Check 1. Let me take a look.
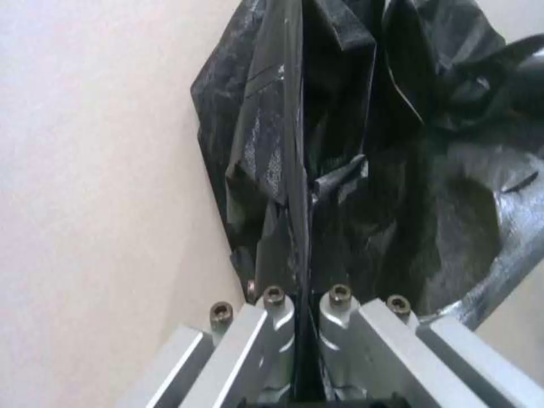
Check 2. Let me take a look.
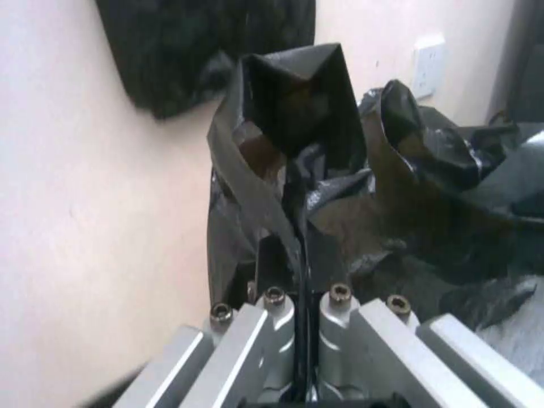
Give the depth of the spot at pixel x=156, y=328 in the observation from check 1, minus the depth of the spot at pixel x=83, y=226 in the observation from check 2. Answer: -97 mm
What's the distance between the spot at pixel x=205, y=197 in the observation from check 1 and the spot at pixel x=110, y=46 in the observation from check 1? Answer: 125 mm
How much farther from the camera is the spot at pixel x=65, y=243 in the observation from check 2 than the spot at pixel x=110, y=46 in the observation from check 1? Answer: 159 mm
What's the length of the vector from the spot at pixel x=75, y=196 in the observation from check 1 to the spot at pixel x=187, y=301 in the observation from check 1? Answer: 130 mm
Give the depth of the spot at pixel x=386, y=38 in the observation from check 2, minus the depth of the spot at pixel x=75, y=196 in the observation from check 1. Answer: 290 mm
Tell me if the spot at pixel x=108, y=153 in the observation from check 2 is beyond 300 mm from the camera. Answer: Yes
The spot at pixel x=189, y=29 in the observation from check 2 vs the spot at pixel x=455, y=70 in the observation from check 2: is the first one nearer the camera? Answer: Yes
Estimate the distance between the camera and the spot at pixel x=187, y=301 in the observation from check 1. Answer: 299 mm
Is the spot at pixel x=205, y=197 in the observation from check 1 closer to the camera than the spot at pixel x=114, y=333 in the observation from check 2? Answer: Yes
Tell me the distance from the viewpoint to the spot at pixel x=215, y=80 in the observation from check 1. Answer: 251 mm
